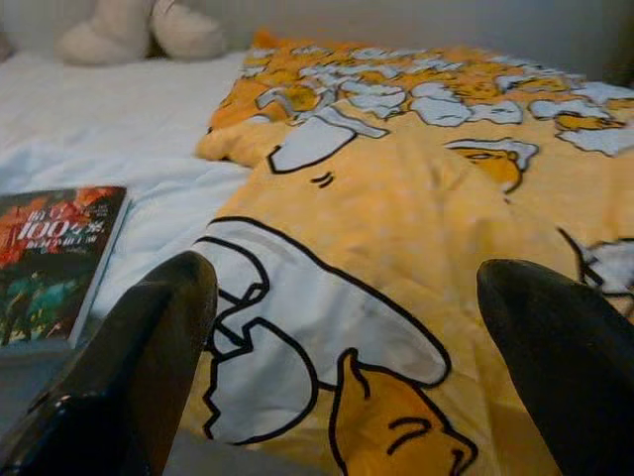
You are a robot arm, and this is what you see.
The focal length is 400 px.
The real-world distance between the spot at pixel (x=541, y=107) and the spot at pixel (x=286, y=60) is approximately 67.8 centimeters.
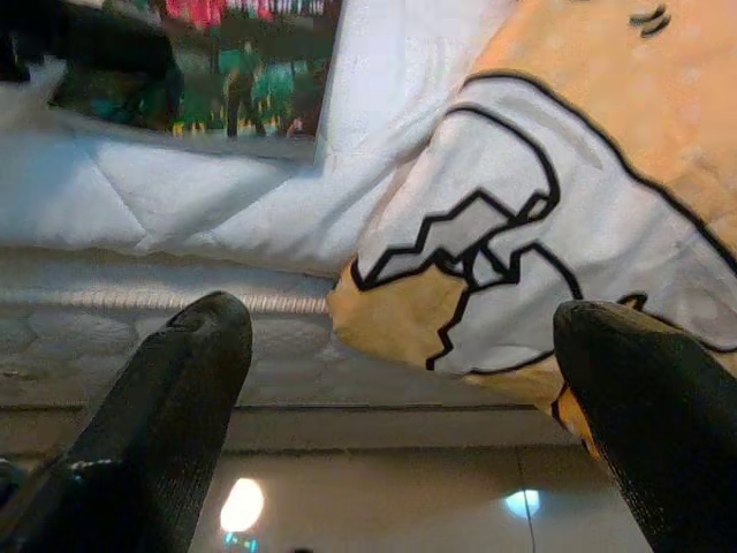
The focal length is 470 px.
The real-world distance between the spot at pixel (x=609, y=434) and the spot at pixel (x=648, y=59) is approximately 28.5 centimeters.
